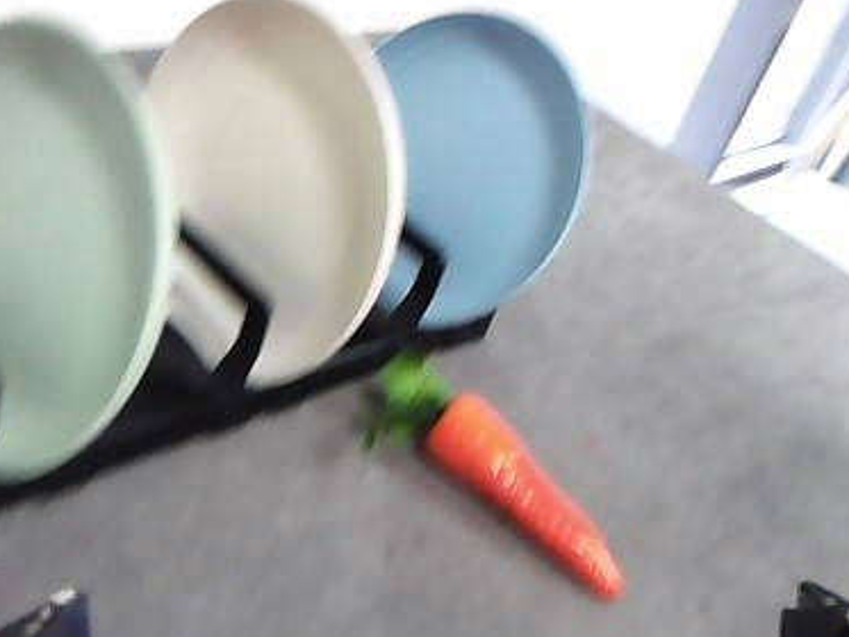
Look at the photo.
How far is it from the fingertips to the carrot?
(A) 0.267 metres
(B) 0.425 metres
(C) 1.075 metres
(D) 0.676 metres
B
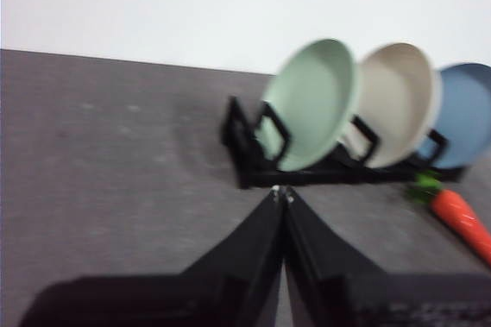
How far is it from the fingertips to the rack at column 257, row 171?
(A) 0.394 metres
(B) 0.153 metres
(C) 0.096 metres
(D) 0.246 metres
A
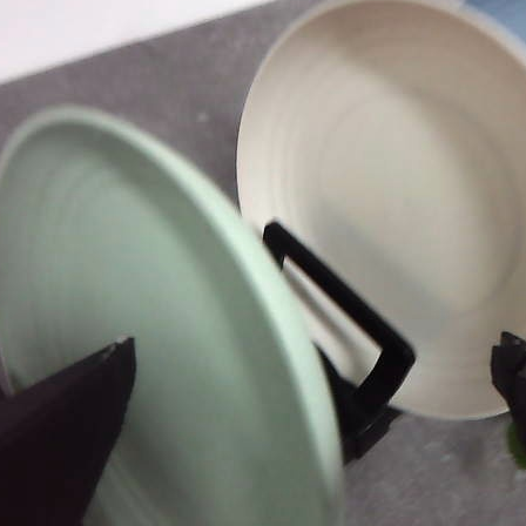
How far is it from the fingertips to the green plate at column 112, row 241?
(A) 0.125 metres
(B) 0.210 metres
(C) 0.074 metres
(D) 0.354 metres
A
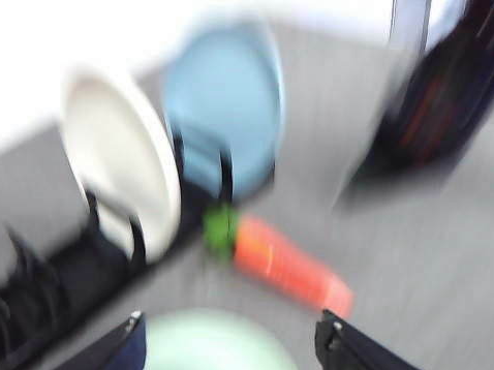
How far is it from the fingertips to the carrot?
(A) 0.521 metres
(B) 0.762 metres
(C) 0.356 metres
C
